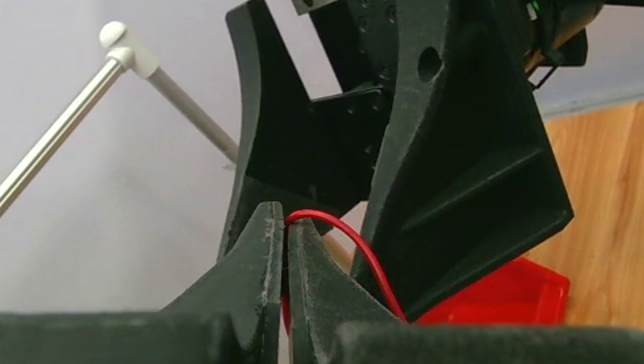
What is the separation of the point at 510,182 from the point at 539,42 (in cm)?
8.2

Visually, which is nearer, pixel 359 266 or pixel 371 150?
pixel 359 266

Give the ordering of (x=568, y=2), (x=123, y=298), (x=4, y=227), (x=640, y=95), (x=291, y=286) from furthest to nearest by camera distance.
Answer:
(x=640, y=95) > (x=123, y=298) > (x=4, y=227) > (x=568, y=2) > (x=291, y=286)

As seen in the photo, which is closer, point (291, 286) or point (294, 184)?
point (291, 286)

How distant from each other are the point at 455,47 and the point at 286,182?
0.319 ft

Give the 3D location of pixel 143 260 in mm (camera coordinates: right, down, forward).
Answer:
(-242, 106, 772)

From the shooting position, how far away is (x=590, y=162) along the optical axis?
2.718 feet

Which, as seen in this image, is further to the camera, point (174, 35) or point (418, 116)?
point (174, 35)

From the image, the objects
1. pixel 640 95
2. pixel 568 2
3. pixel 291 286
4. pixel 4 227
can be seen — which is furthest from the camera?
pixel 640 95

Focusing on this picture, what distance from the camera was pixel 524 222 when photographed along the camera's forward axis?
0.578 feet

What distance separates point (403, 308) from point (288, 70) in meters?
0.113

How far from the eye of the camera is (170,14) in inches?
33.21

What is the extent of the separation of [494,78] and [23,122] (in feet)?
2.194

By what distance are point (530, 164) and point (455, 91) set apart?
0.032 m

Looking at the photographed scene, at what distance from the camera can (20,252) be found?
0.668 metres

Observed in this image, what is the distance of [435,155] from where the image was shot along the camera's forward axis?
0.533 feet

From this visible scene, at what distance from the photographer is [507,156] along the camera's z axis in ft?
0.562

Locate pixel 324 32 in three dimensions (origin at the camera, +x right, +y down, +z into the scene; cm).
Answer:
(0.1, -6.0, 23.1)

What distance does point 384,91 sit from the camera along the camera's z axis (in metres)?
0.214

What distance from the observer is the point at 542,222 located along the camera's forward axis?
0.174 metres

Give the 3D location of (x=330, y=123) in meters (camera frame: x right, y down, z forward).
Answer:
(0.003, -0.025, 0.242)

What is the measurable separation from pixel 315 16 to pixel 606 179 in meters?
0.685

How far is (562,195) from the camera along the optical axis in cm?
17.3
